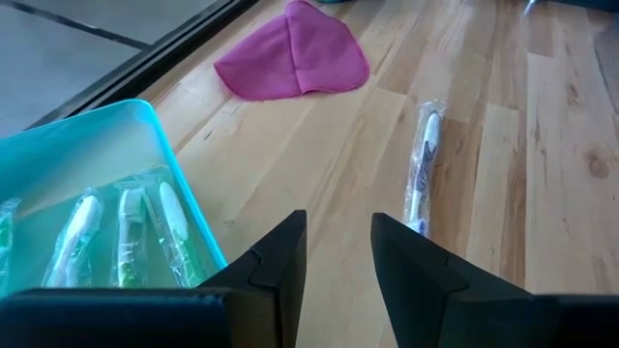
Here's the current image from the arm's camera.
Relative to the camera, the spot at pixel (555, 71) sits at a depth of 40.8 centimeters.
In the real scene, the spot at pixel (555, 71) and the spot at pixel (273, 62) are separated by 36.9 centimeters, point to point.
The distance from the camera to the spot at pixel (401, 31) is 45.9 centimeters.
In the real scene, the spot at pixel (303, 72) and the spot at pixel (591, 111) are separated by 33.7 centimeters, point to point.
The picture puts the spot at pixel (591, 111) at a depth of 35.6 centimeters.
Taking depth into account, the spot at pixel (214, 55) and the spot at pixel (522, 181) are 37.9 centimeters apart.
